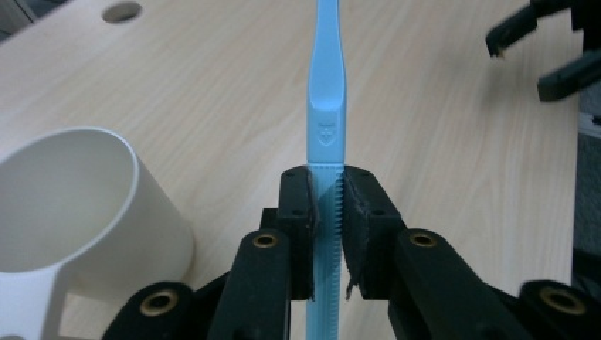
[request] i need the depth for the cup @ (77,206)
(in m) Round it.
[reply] roughly 0.18 metres
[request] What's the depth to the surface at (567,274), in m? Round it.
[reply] roughly 0.21 metres
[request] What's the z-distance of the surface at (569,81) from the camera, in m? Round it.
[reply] roughly 0.21 metres
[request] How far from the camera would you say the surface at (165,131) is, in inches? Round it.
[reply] roughly 11 inches
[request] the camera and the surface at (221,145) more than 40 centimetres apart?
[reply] no
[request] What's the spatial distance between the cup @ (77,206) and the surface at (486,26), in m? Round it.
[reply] roughly 0.43 metres
